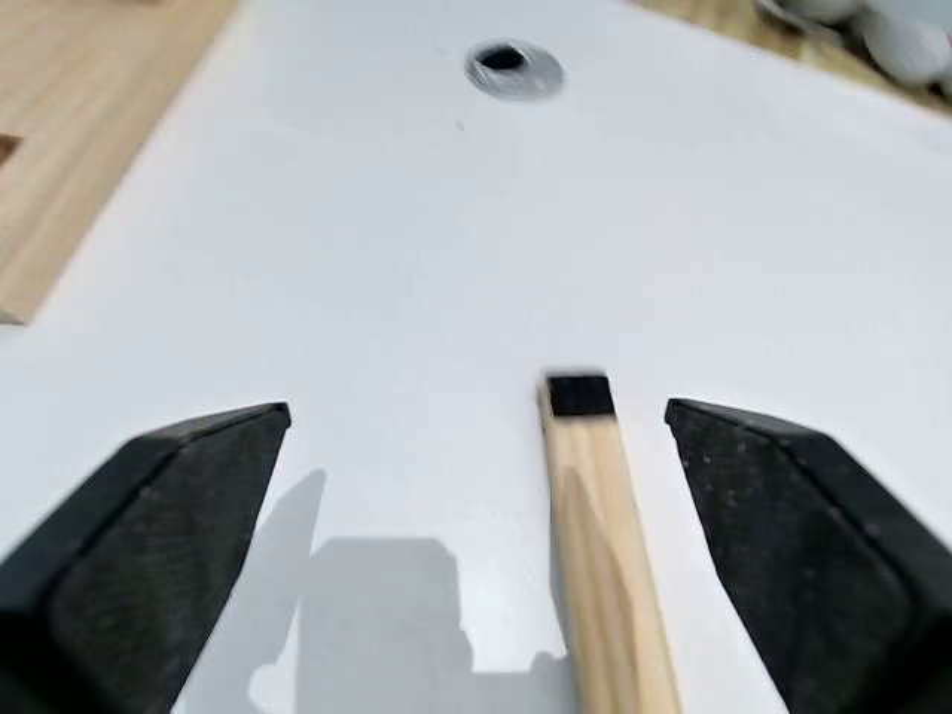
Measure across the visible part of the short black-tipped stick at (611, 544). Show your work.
Real span ≈ 2.7 cm
Edges: (555, 557), (642, 538)
Span in the image = √((642 - 555)² + (557 - 538)²) = 89 px
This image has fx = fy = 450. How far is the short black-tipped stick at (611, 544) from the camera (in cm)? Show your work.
Depth = focal length · real span / span in the image = 450 · 2.7 / 89 = 13.7 cm
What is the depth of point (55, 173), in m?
0.161
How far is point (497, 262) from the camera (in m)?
0.193
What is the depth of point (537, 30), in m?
0.279
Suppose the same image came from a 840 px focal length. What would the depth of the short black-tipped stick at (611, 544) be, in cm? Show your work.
Depth = focal length · real span / span in the image = 840 · 2.7 / 89 = 25.5 cm
